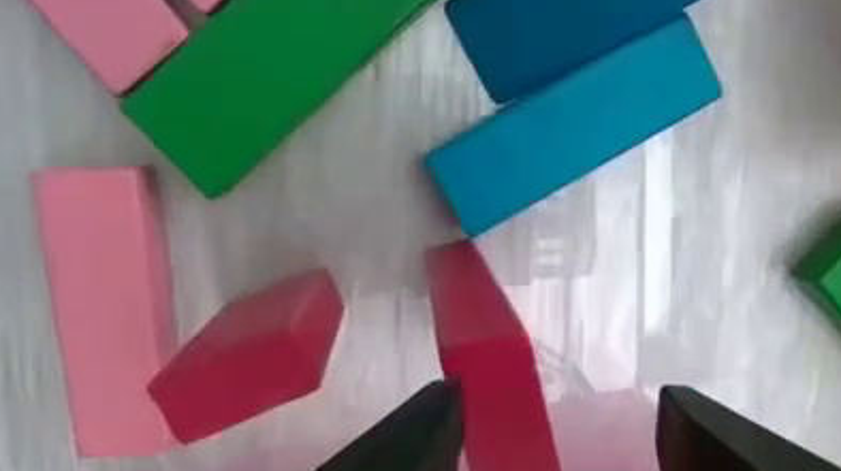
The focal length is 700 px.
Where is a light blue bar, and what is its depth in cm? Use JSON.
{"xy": [570, 124], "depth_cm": 17.5}
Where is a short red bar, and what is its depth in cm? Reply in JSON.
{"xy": [492, 399], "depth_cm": 11.2}
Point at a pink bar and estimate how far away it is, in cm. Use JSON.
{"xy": [101, 305], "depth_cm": 17.3}
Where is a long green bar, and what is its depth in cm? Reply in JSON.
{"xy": [299, 39], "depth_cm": 16.4}
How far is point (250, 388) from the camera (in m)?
0.133
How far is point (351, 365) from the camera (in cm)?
20.0
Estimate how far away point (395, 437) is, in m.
0.083
